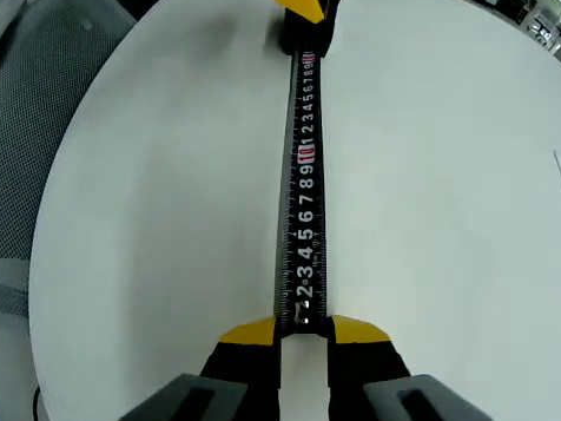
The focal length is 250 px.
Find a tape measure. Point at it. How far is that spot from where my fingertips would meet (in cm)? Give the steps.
Where the fingertips would meet: at (315, 314), depth ~ 12.5 cm
Tape measure: at (301, 269), depth ~ 12.3 cm
Forward = object depth - fingertip depth = 12.3 - 12.5 = -0.2 cm
Right of the fingertips ~ -0.7 cm
Down from the fingertips ~ -2.7 cm
Total distance = sqrt(forward**2 + right**2 + down**2) = sqrt((-0.2)**2 + (-0.7)**2 + (-2.7)**2) = 2.8 cm
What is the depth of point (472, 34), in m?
0.277
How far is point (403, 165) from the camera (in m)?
0.169
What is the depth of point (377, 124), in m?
0.180
